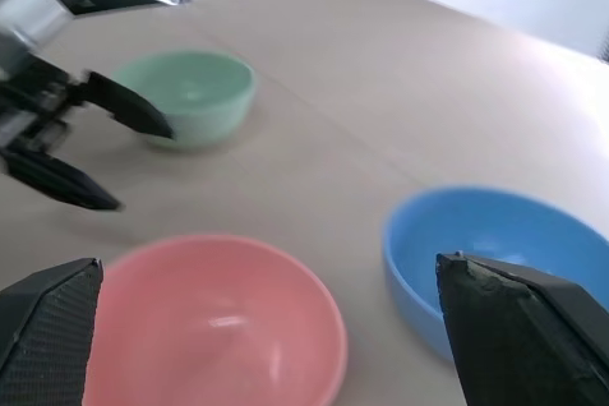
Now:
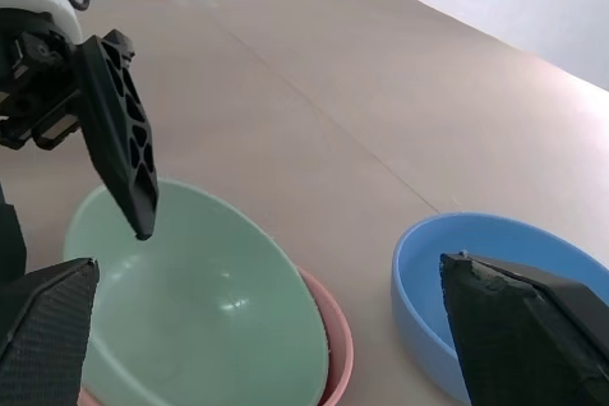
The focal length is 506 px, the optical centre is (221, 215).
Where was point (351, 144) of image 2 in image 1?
[339, 133]
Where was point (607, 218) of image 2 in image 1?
[594, 180]
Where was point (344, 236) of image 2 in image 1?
[337, 221]
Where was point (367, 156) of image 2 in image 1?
[354, 142]
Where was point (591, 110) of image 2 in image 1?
[574, 77]
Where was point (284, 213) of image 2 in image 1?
[277, 205]
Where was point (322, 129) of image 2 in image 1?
[309, 121]
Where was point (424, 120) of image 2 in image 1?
[409, 103]
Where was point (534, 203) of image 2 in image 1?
[522, 172]
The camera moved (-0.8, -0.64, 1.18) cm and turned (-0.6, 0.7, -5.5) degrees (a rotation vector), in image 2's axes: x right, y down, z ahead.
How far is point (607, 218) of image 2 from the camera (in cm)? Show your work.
In image 1: (594, 180)
Lens distortion: too large to triangulate
Depth ≈ 40.8 cm
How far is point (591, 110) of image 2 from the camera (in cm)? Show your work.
In image 1: (574, 77)
Lens distortion: too large to triangulate
Depth ≈ 57.2 cm
